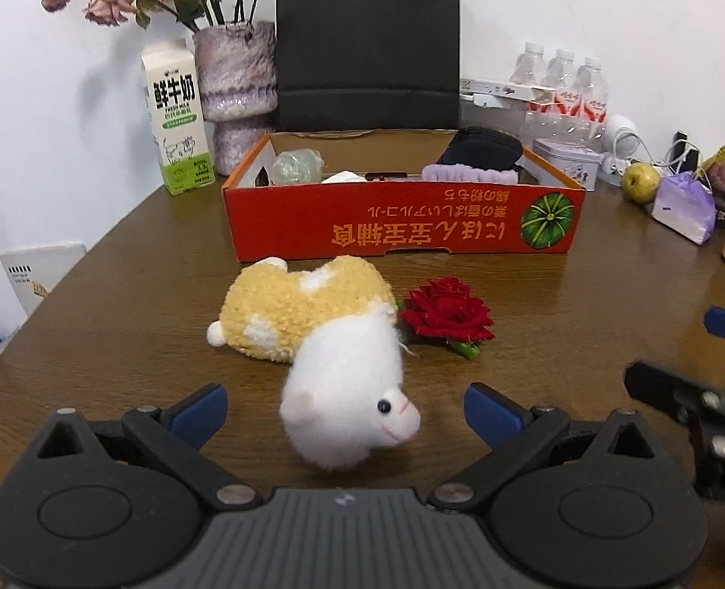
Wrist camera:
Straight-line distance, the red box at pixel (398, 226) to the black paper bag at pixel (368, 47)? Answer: 0.303m
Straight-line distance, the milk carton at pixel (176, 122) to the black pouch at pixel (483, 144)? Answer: 0.407m
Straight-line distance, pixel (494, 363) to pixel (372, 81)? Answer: 0.414m
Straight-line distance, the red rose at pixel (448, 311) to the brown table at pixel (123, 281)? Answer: 0.296m
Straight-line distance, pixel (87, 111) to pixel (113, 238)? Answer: 0.429m
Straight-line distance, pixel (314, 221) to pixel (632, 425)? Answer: 0.269m
